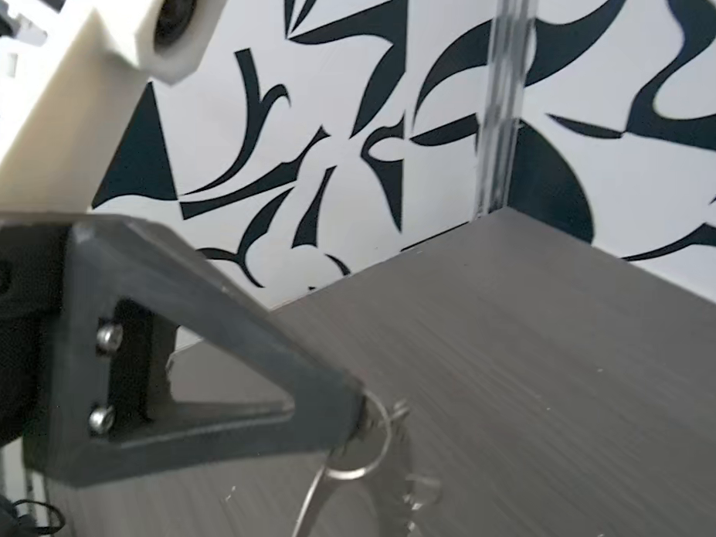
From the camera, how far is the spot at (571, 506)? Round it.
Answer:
48 centimeters
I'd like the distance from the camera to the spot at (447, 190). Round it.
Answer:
88 centimeters
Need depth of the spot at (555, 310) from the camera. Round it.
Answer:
68 centimeters
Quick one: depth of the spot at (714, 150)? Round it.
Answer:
68 centimeters
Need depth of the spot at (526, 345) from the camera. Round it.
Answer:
64 centimeters
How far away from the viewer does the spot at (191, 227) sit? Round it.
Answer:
65 centimeters
